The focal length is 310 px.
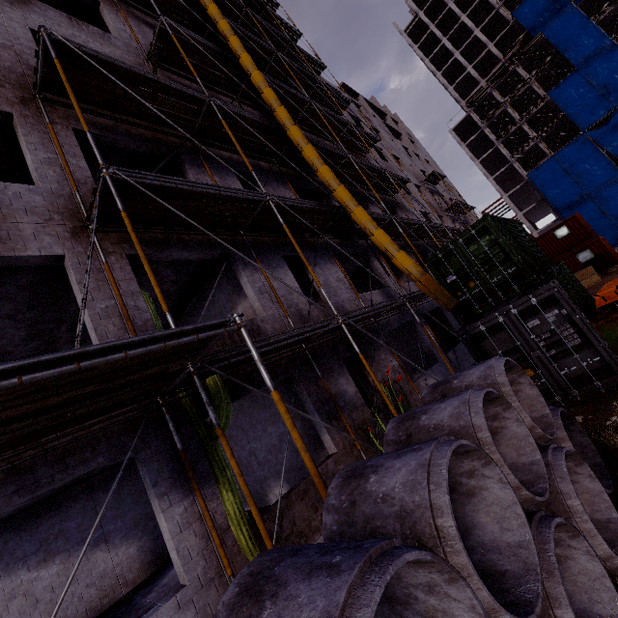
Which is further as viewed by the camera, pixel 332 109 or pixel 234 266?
pixel 332 109

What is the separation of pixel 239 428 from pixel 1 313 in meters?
7.37

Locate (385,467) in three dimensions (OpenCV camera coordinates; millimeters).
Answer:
(660, 1366, 2658)

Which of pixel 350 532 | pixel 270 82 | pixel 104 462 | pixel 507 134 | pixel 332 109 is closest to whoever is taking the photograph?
pixel 350 532

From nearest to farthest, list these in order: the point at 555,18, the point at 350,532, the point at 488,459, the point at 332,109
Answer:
the point at 350,532 → the point at 488,459 → the point at 332,109 → the point at 555,18

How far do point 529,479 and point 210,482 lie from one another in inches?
194

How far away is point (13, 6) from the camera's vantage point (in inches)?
348

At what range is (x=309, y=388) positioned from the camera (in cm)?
823

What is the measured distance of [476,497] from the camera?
288 centimetres

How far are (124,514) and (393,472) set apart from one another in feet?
40.5

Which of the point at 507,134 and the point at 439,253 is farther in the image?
the point at 507,134

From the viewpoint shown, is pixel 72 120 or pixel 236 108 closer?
pixel 72 120

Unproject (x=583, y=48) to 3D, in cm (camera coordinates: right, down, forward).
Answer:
(3845, -3642, 4325)

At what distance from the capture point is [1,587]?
8.44 metres

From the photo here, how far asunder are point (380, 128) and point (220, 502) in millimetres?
39146

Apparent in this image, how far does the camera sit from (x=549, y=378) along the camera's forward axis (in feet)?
23.7

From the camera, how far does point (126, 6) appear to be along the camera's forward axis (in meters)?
13.0

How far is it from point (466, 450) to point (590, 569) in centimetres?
172

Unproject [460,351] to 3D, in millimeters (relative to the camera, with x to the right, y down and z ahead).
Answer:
(7714, 2193, 15773)

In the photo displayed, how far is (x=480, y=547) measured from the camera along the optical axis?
2729 mm

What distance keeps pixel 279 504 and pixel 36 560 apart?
8793mm

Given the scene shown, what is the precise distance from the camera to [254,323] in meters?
8.24

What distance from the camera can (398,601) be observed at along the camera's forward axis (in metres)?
2.06
